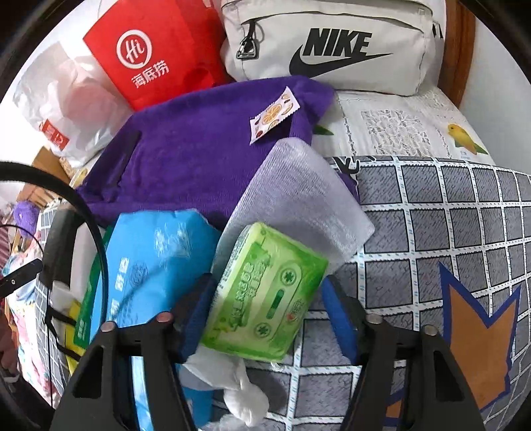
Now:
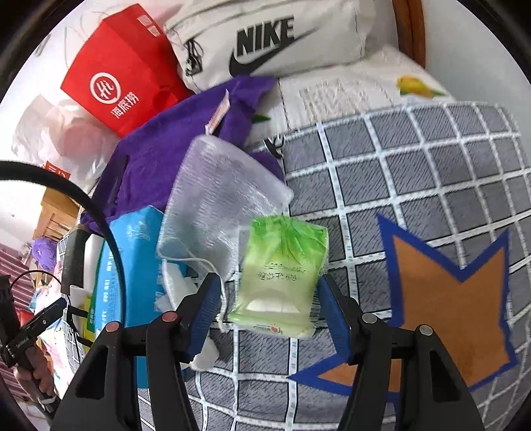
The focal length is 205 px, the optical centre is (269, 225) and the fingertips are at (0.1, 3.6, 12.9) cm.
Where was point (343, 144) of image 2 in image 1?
[418, 187]
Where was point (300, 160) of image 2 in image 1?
[376, 193]
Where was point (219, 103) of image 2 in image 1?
[276, 100]
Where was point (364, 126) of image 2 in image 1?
[436, 174]
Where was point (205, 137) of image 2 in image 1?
[293, 141]
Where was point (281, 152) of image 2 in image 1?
[356, 178]
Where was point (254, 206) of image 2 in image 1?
[330, 236]
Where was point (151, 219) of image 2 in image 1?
[195, 229]
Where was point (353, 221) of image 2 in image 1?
[421, 267]
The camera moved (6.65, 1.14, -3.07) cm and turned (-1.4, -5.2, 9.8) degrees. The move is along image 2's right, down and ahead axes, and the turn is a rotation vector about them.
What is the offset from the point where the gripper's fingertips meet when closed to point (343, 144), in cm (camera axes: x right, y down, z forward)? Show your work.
Match in image 1: (418, 187)
Lens distortion: too large to triangulate
Estimated depth ≈ 15.5 cm
Right of the camera ≈ 6.2 cm
Down from the camera ≈ -6.9 cm
Offset = (right, down, depth) - fingertips = (6.2, -6.9, 15.5) - (0.1, 3.6, 12.9) = (6.1, -10.5, 2.6) cm
Between the fingers? no
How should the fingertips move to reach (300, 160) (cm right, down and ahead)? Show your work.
Match in image 1: (376, 193)
Lens distortion: too large to triangulate
Estimated depth ≈ 17.0 cm
Right of the camera ≈ 2.7 cm
Down from the camera ≈ -5.7 cm
Offset = (right, down, depth) - fingertips = (2.7, -5.7, 17.0) - (0.1, 3.6, 12.9) = (2.6, -9.3, 4.1) cm
Between the fingers? no
